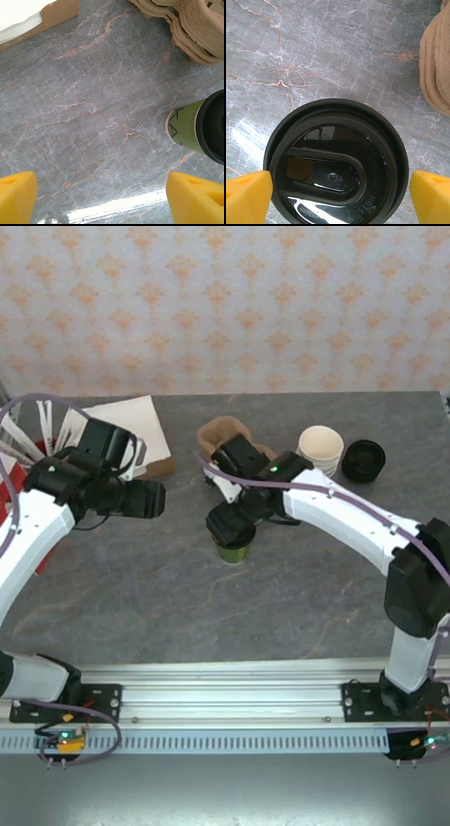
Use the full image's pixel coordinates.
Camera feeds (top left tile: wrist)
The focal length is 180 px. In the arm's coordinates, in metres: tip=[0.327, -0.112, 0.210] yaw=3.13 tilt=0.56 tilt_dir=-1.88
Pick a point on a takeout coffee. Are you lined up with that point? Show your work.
Takeout coffee: at (206, 126)
Where the gripper would land: (80, 145)
Gap right in the image ≈ 0.133 m
Gap up in the image ≈ 0.027 m
Image right, in the arm's axes = (cos(yaw), sin(yaw)) = (cos(3.13), sin(3.13)) = (-1.000, 0.012)
Image up, in the arm's axes = (-sin(yaw), cos(yaw)) = (-0.012, -1.000)
Move = gap right × image right + gap up × image up = 0.133 × (-1.000, 0.012) + 0.027 × (-0.012, -1.000) = (-0.133, -0.025) m
Goal = tip + move = (0.327, -0.112) + (-0.133, -0.025) = (0.194, -0.137) m
Distance to move = √((-0.133)² + (-0.025)²) = 0.135 m
Lined up (within 0.02 m)? 0.135 ≥ 0.02, so no
